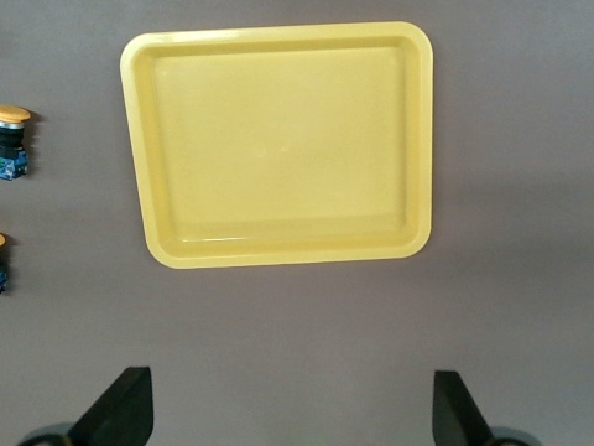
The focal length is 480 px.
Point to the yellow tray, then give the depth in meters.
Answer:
(139, 153), 0.545 meters

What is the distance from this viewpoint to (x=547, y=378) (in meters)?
0.630

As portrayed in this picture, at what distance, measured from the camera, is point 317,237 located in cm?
58.6

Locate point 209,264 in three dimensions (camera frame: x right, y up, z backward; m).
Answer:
(-0.102, -0.048, -0.576)

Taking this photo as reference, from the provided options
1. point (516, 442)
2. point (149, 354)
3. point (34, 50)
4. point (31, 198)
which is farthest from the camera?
point (149, 354)

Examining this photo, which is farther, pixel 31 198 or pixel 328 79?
pixel 31 198

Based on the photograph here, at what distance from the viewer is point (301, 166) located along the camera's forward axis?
56.3cm

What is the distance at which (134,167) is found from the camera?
22.67 inches

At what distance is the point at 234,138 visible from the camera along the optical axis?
0.557m

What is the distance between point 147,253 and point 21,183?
16.7 centimetres

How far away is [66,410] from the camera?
68.0cm

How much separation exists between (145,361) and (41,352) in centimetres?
13.6

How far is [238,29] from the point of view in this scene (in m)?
0.521

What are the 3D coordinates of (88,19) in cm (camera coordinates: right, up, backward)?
(-22.7, 22.2, -52.8)

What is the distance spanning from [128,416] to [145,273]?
49.8 cm

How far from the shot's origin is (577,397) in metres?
0.636

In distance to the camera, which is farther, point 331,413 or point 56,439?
point 331,413

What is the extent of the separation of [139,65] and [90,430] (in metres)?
0.473
